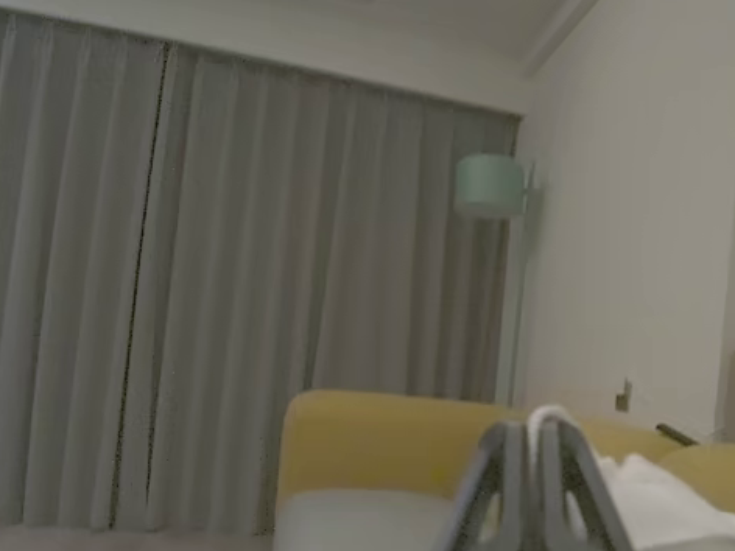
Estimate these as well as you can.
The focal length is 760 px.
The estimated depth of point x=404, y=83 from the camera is 11.9 ft.
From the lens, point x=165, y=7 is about 11.6 ft away.
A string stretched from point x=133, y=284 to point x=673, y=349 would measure 7.7 ft.
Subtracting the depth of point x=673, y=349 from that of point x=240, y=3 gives 5.6 ft.
